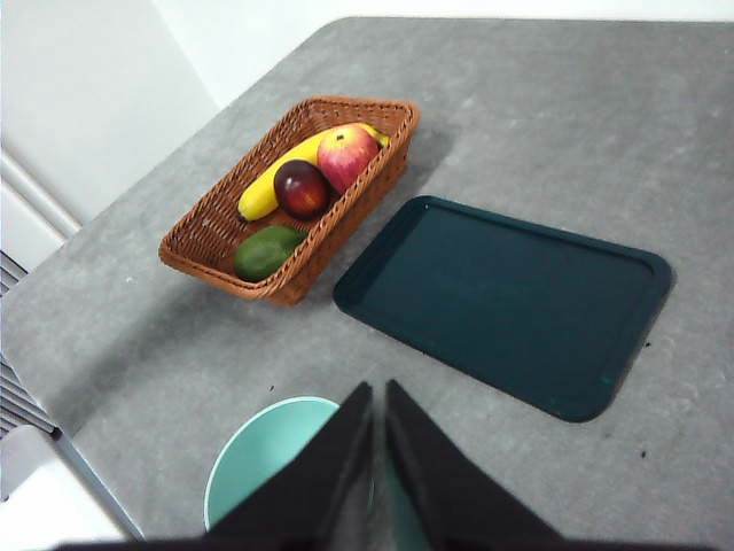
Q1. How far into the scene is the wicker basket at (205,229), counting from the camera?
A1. 0.594 meters.

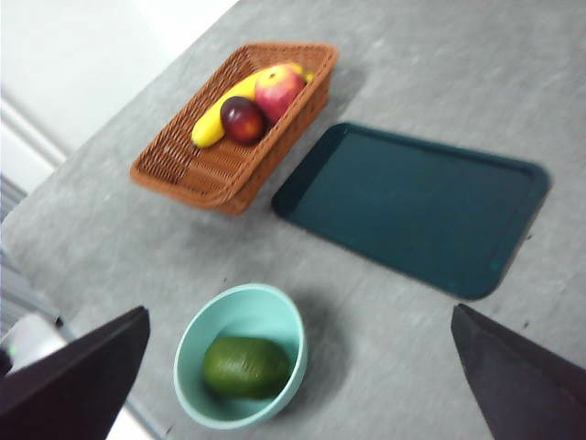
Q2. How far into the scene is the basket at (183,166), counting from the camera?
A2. 0.596 meters.

